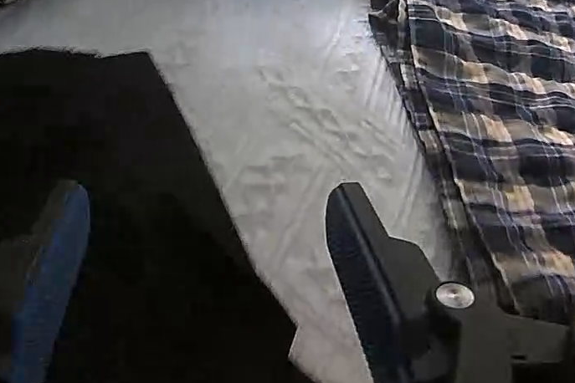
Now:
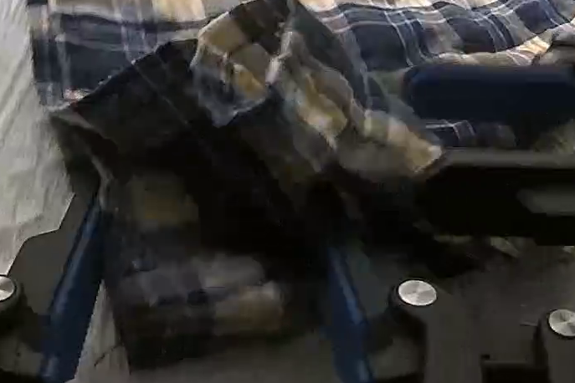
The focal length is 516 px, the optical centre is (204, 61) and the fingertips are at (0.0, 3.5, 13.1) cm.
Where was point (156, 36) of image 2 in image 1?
[489, 149]
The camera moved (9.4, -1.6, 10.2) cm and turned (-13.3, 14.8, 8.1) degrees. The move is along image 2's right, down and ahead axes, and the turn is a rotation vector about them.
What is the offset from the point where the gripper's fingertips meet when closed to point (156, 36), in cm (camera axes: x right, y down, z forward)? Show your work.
In image 1: (489, 149)
Lens distortion: too large to triangulate
Estimated depth ≈ 15.4 cm
Right of the camera = (x − centre x) × depth / focal length = (156 − 204) × 15.4 / 516 = -1.4 cm
Down from the camera = (y − centre y) × depth / focal length = (36 − 61) × 15.4 / 516 = -0.7 cm
From the fingertips = (right, down, depth) − fingertips = (-1.4, -0.7, 15.4) − (0.0, 3.5, 13.1) = (-1.4, -4.2, 2.3) cm
Between the fingers? no
